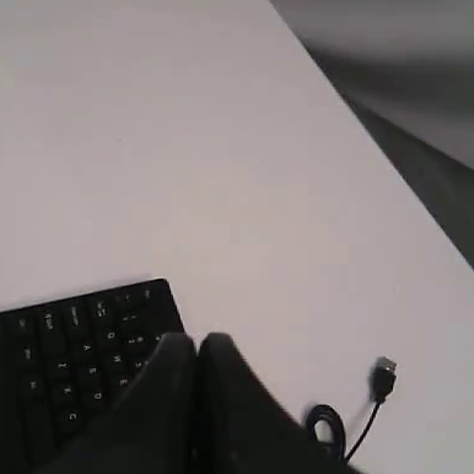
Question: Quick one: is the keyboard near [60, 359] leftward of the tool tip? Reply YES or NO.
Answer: YES

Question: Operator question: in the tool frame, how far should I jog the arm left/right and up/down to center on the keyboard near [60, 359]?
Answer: Left 3.5 inches / down 6.1 inches.

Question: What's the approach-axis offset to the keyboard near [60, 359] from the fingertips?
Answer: Approximately 10.7 inches.

